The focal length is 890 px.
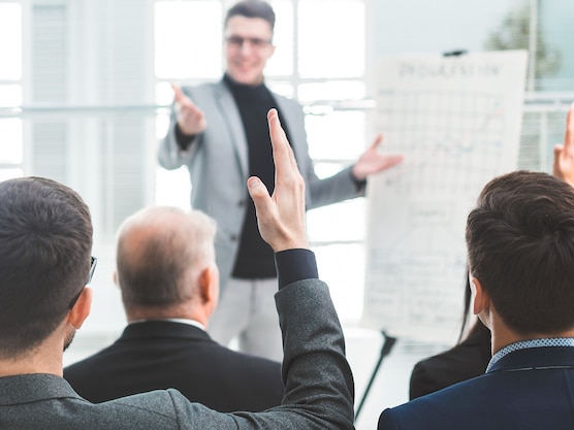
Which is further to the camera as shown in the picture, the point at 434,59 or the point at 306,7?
the point at 306,7

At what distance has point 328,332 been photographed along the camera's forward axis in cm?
118

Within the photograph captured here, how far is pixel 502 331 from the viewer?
1.25 meters

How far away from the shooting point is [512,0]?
14.6ft

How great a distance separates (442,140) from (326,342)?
95.9 inches

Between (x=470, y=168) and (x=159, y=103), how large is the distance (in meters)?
1.80

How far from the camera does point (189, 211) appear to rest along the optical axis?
85.7 inches

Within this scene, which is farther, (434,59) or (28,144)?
(28,144)

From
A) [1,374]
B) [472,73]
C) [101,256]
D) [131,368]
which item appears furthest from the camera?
[101,256]

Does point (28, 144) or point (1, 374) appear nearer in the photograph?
point (1, 374)

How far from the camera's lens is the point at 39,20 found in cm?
459

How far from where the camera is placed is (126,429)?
1024 mm

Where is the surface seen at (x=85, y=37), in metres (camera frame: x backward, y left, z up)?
(-4.54, 1.03, 0.91)

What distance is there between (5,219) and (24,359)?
0.17 meters

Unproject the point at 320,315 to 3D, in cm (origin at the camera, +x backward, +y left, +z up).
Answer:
(-118, -4, -13)

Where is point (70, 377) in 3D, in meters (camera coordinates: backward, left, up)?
(-1.80, 0.44, -0.33)

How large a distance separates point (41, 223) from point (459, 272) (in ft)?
8.41

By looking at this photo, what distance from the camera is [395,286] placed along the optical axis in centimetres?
353

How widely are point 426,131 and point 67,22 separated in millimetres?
2094

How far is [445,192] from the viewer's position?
11.4 feet

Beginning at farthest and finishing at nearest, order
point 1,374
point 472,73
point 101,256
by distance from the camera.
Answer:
point 101,256 > point 472,73 > point 1,374

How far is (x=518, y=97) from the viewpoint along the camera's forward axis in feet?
11.2

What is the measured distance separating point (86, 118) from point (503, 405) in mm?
3440
